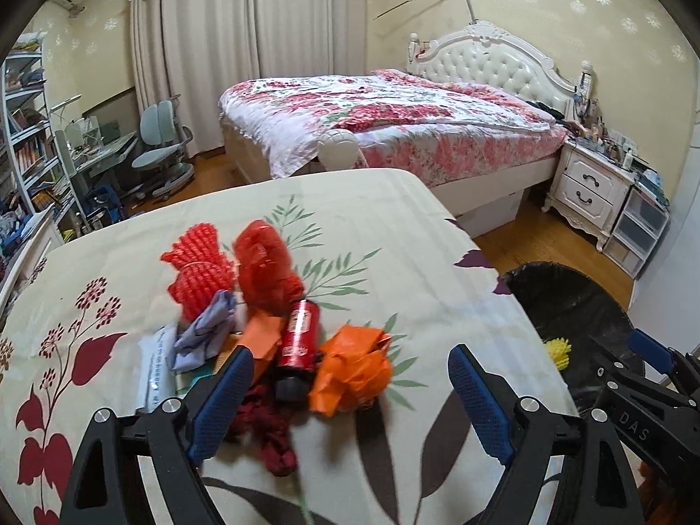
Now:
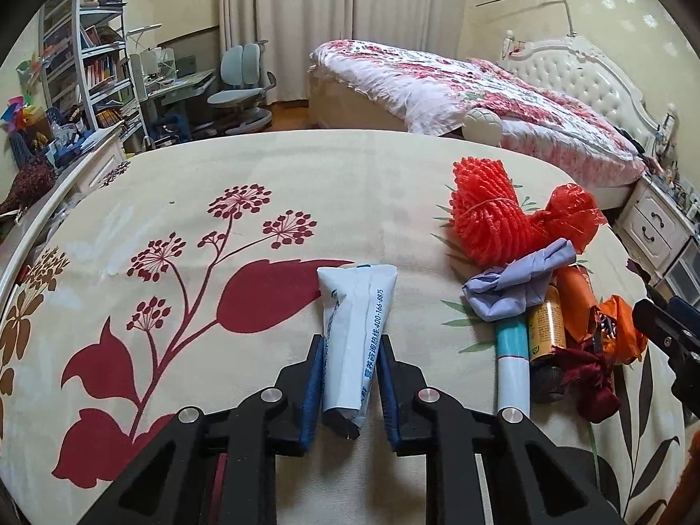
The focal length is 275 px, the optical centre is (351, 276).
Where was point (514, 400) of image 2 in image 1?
hidden
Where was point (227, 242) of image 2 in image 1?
[80, 327]
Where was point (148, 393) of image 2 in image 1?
[47, 423]
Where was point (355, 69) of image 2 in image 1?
[245, 114]
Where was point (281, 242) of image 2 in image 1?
[101, 323]
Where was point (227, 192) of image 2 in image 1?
[87, 286]
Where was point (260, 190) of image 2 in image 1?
[102, 281]
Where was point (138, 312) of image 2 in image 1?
[44, 378]
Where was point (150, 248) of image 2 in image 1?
[49, 335]
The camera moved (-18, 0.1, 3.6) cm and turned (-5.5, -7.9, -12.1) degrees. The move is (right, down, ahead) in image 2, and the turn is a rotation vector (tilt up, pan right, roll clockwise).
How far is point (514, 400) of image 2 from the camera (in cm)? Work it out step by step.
Match in image 1: hidden, so can't triangulate
Depth by eye ≈ 10.8 cm
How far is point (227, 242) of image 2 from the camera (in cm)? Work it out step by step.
Match in image 1: (80, 327)
Lens distortion: too large to triangulate
Depth by eye ≈ 18.7 cm
